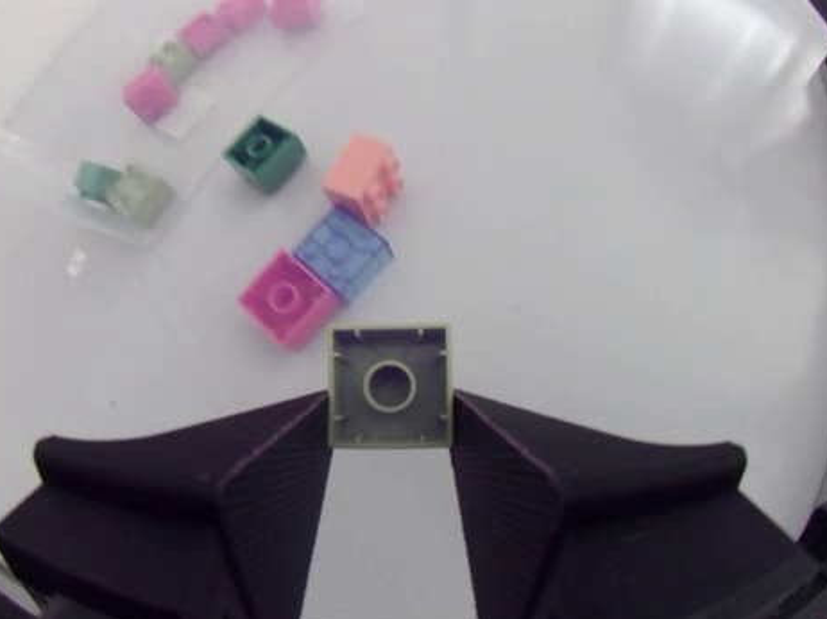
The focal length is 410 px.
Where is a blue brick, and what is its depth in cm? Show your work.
Location: (344, 253)
Edges: (315, 226), (374, 278)
Span in pixels = √((374 − 315)² + (278 − 226)²) = 79 px
Physical span ≈ 3.5 cm
Depth = focal length × physical span / span in pixels = 410 × 3.5 / 79 = 18.2 cm
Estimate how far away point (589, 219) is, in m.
0.18
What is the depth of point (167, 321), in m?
0.20
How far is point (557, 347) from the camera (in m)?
0.17
